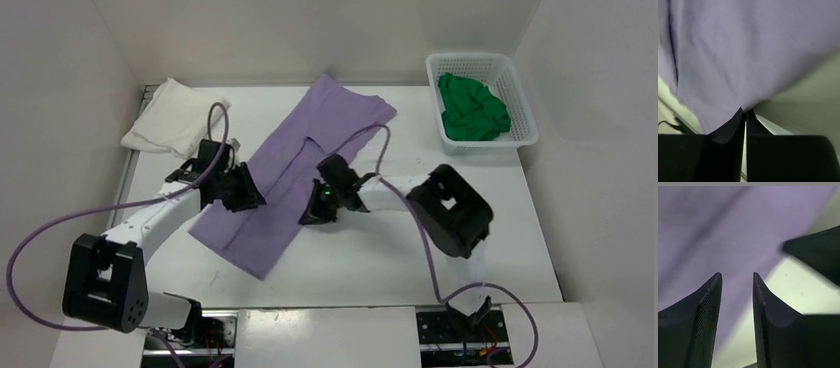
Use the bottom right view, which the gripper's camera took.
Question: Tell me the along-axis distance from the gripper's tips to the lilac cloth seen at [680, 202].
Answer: Around 6.8 cm

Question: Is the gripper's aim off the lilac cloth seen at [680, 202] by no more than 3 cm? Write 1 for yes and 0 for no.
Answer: 0

